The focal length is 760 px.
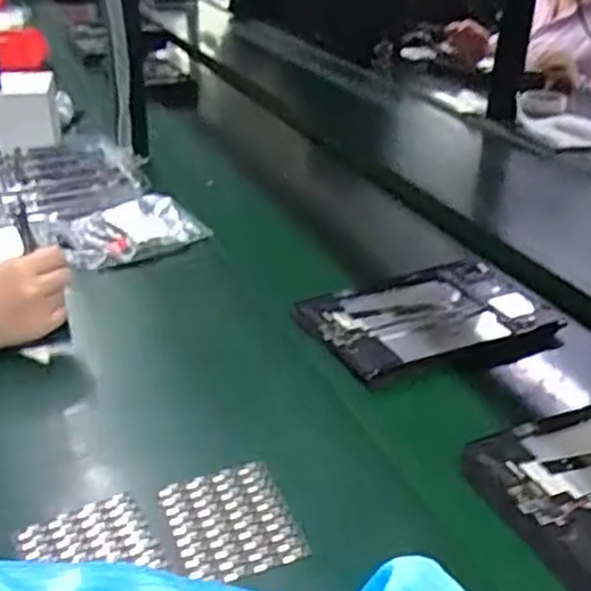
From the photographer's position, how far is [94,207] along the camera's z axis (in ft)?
3.099

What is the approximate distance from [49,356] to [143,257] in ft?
0.577

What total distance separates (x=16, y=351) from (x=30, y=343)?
1.4 centimetres

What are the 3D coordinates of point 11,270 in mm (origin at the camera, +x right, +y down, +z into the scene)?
(-250, -21, 673)

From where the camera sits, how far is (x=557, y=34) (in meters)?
1.755

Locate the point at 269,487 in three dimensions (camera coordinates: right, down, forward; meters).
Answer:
(-0.018, 0.137, 0.535)

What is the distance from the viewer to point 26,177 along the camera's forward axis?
984mm

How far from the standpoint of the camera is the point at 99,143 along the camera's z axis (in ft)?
3.662

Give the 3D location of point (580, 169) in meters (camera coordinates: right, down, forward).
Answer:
(0.478, -0.210, 1.272)

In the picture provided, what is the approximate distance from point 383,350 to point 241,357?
129 mm

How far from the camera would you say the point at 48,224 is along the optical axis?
91.1 centimetres

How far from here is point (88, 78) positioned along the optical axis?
1.756 m

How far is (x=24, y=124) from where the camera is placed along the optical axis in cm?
111.1

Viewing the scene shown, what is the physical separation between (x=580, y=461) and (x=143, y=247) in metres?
0.513

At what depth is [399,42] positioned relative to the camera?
201.3cm

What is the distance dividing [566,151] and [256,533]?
99.1 cm

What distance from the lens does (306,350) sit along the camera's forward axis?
0.657 meters

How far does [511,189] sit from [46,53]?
101.5 cm
